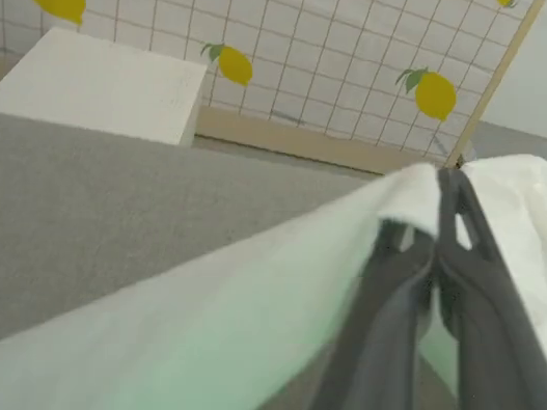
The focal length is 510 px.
The picture puts pixel <447, 104> at a depth of 86.0 cm.
The estimated depth of pixel <379, 166> from the camera is 96.9 cm.
The Euclidean distance from pixel <164, 26> to pixel <388, 132> measures 40.6 cm.
The estimated depth of pixel <239, 62> from the camera is 84.3 cm.
distance from pixel <239, 62> to pixel <447, 104> is roughly 36.3 cm
